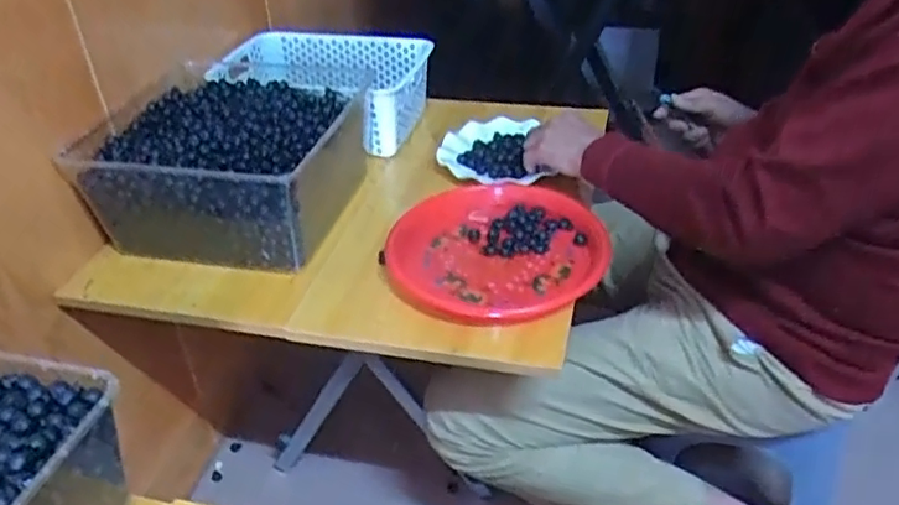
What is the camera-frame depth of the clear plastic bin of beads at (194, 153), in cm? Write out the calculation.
Edges: (55, 159), (364, 175)
Real span across the view ≈ 40.2 cm
Apparent span = √((364 - 55)² + (175 - 159)²) = 309 px
Focal length ≈ 740 px
Depth = focal length · real span / apparent span = 740 · 40.2 / 309 = 96.3 cm
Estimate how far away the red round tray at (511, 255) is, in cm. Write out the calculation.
Edges: (381, 251), (612, 251)
Real span across the view ≈ 27.4 cm
Apparent span = 612 - 381 = 231 px
Depth = focal length · real span / apparent span = 740 · 27.4 / 231 = 87.8 cm
